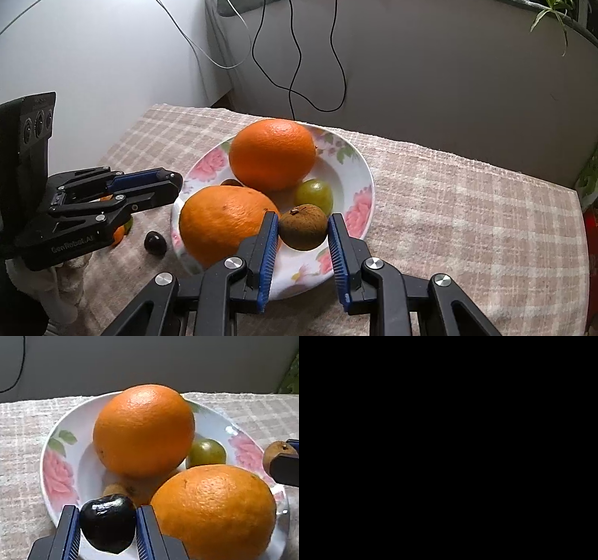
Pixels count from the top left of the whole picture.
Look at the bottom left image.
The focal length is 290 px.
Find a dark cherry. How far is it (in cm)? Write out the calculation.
Location: (108, 523)
Endpoints: (86, 539), (135, 506)
Size in pixels = sqrt((135 - 86)^2 + (539 - 506)^2) = 59 px
Actual size ≈ 2.4 cm
Depth = focal length * actual size / size in pixels = 290 * 2.4 / 59 = 11.8 cm
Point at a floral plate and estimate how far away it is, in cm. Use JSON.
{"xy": [62, 474], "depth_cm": 17.9}
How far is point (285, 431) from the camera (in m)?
0.312
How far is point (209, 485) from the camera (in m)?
0.134
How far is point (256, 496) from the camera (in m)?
0.126
